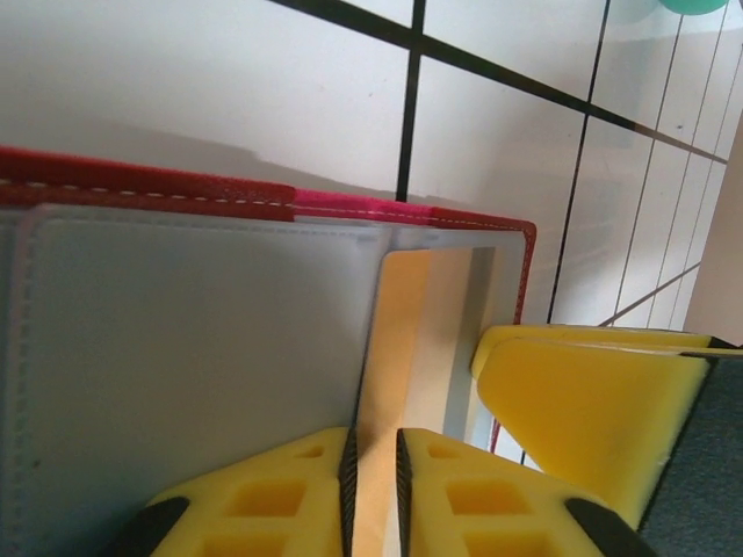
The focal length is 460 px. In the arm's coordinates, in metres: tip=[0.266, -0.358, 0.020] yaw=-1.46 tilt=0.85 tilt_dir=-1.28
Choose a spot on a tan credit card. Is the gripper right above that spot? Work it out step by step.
Tan credit card: pixel (406, 337)
Going straight down, the gripper lands at: (352, 434)
Error right in the image ≈ 0.019 m
Error up in the image ≈ 0.016 m
Image right, in the arm's axes = (cos(yaw), sin(yaw)) = (cos(-1.46), sin(-1.46)) = (0.111, -0.994)
Image up, in the arm's axes = (-sin(yaw), cos(yaw)) = (0.994, 0.111)
Move = error right × image right + error up × image up = 0.019 × (0.111, -0.994) + 0.016 × (0.994, 0.111) = (0.018, -0.017) m
Target = tip + move = (0.266, -0.358) + (0.018, -0.017) = (0.284, -0.375) m
Length of the move = √(0.018² + (-0.017)²) = 0.025 m
Lined up (within 0.02 m)? 0.025 ≥ 0.02, so no
